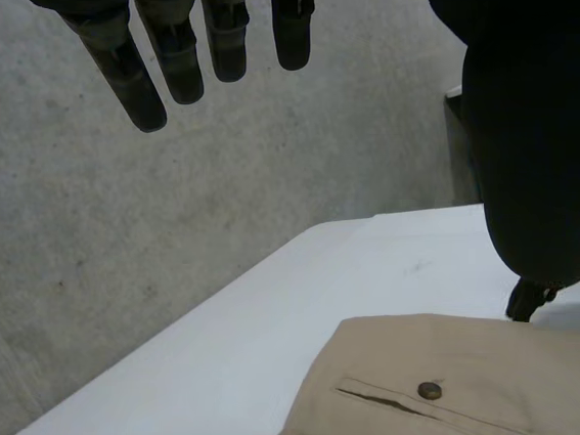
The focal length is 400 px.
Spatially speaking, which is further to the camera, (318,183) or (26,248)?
(318,183)

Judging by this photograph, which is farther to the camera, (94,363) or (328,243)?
(328,243)

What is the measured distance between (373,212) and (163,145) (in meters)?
0.678

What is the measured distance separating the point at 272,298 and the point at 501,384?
0.405 m

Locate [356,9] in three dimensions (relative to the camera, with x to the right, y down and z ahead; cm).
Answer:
(20.3, -63.4, 121.3)

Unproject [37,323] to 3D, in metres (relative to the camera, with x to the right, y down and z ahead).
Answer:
(-0.358, 0.151, 0.578)

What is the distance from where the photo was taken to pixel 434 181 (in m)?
1.503

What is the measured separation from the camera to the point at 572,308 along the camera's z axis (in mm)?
371

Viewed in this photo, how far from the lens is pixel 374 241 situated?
72.5 centimetres

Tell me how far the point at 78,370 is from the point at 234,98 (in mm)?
579

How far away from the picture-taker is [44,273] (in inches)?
23.19

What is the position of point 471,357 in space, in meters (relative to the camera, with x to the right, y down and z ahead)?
(0.155, 0.120, 0.336)

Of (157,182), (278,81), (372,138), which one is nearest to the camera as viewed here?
(157,182)

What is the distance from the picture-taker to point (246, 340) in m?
0.552

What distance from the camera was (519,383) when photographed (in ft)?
0.965

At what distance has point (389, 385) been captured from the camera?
0.335 metres

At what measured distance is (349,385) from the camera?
0.356m

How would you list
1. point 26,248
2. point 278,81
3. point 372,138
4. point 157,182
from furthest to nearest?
point 372,138
point 278,81
point 157,182
point 26,248

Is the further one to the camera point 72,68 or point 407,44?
point 407,44

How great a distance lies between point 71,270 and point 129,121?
10.41 inches

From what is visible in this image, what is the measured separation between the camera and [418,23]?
1.517m

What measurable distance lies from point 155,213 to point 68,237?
0.481 ft

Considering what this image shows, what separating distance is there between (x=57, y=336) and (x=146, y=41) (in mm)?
514
